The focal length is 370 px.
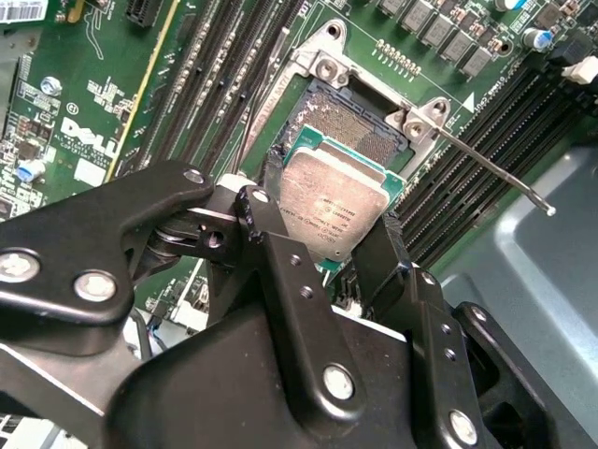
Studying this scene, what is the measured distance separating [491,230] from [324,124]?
0.10 meters

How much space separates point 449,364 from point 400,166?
110mm

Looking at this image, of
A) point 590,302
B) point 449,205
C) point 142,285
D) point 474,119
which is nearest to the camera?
point 590,302

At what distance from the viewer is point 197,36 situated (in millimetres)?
147

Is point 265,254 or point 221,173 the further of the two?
point 221,173

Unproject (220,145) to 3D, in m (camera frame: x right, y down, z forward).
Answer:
(-0.036, -0.035, 0.170)

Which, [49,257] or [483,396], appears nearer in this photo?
[49,257]

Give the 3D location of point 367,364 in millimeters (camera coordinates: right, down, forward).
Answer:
(15, 30, 77)

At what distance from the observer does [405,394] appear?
76mm

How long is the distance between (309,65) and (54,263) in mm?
123

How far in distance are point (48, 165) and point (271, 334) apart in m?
0.17

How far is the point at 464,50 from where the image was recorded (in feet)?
0.47

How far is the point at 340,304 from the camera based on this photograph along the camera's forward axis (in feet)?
0.67

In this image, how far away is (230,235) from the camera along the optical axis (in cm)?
10.6

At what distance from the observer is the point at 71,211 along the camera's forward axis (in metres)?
0.07

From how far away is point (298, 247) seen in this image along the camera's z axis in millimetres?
92

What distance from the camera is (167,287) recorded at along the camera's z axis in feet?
0.71

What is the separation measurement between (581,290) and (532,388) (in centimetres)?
7.1

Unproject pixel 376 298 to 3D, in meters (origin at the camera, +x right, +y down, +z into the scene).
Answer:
(0.026, 0.026, 0.125)

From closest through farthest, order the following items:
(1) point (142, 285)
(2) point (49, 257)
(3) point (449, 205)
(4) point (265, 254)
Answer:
(2) point (49, 257) → (4) point (265, 254) → (3) point (449, 205) → (1) point (142, 285)

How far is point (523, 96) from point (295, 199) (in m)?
0.11

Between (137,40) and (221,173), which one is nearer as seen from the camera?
(137,40)

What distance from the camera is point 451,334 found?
93 millimetres
